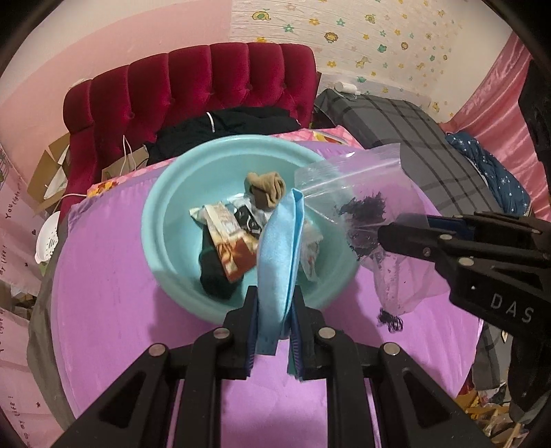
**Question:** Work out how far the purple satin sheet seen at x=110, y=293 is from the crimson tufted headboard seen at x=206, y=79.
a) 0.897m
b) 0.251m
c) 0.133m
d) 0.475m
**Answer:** a) 0.897m

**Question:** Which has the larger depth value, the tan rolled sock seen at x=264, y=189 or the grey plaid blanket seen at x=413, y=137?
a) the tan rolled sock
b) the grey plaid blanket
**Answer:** b) the grey plaid blanket

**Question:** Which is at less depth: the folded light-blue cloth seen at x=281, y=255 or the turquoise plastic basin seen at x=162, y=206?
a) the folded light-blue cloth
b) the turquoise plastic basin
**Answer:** a) the folded light-blue cloth

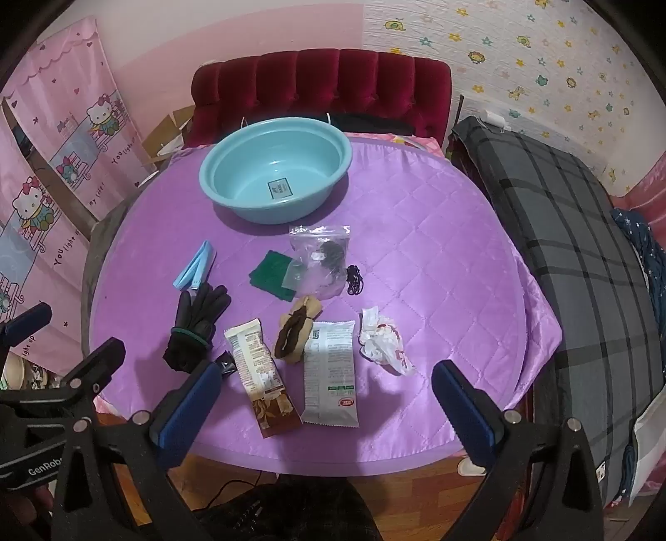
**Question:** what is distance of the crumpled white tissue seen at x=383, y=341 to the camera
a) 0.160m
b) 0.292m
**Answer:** b) 0.292m

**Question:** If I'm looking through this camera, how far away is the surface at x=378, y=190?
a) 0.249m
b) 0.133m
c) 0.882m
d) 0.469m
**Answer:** d) 0.469m

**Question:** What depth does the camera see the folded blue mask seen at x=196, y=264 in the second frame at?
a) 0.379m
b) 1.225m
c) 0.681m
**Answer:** a) 0.379m

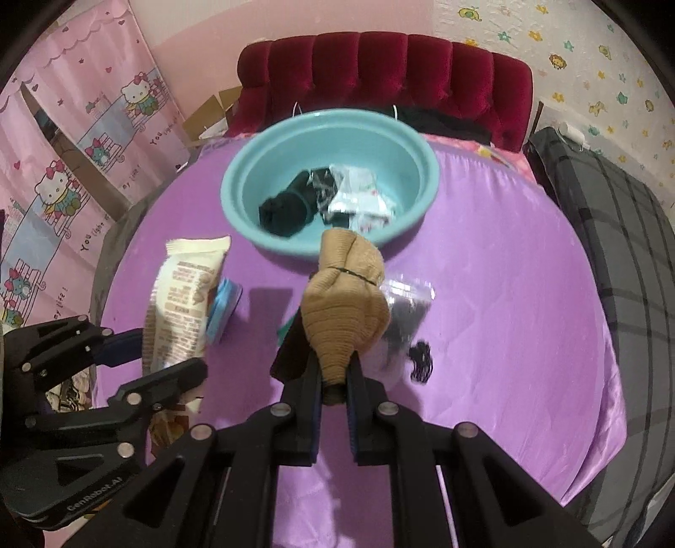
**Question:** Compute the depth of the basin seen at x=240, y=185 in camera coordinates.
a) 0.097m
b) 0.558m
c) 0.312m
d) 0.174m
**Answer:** c) 0.312m

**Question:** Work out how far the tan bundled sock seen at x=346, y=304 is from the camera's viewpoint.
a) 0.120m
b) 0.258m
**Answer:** a) 0.120m

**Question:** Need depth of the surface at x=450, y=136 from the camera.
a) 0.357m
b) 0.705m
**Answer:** b) 0.705m

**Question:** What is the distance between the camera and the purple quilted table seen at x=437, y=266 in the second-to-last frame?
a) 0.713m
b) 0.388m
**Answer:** b) 0.388m

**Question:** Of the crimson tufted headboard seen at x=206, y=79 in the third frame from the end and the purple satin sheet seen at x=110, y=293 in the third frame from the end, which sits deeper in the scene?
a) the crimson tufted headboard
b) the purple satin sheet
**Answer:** a) the crimson tufted headboard

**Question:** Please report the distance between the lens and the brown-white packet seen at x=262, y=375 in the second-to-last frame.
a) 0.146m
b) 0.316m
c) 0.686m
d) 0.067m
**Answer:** b) 0.316m

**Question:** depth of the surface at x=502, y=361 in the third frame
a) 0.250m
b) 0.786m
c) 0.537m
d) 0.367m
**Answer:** a) 0.250m

